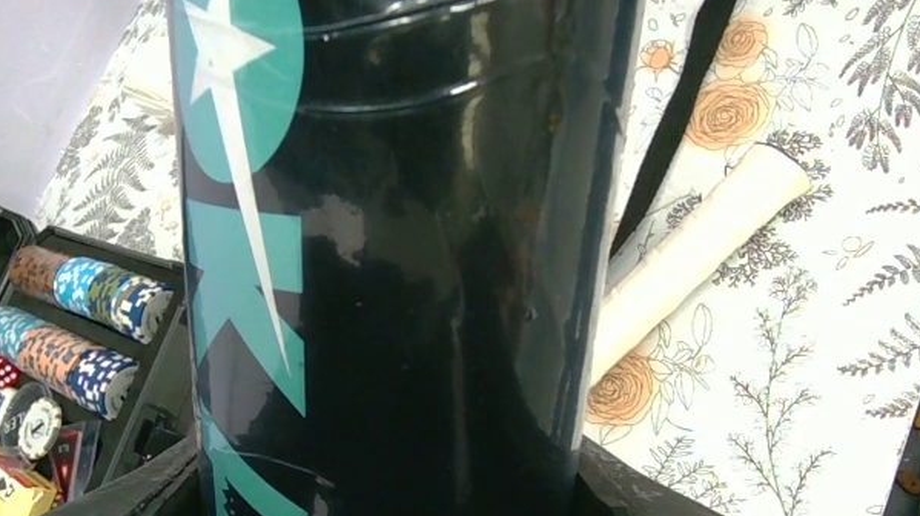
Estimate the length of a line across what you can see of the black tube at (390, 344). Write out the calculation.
Actual size ~ 5.3 cm
Edge pixels: (195, 344), (587, 344)
Size in pixels = 587 - 195 = 392 px
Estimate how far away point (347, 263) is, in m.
0.075
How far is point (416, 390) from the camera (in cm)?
8.0
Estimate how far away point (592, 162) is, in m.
0.080
